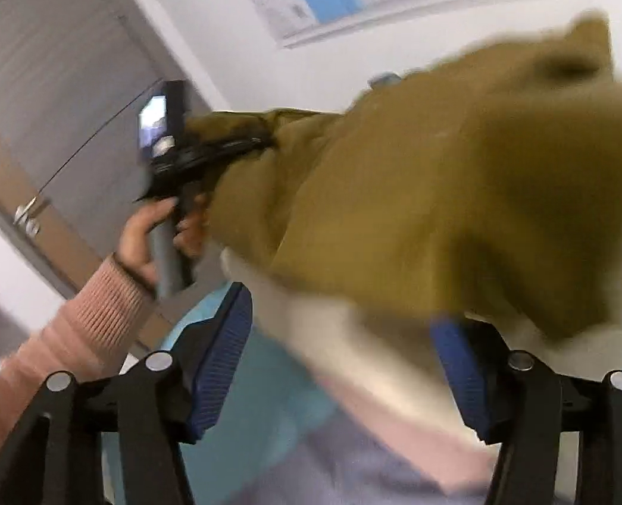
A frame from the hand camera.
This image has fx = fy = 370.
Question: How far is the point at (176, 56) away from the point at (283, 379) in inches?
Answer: 48.1

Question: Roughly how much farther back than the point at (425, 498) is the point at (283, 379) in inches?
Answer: 4.1

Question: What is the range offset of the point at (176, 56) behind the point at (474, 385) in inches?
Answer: 39.8

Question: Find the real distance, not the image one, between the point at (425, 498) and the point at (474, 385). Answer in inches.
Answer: 4.6

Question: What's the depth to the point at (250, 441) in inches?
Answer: 9.1

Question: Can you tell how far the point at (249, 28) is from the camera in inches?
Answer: 23.5

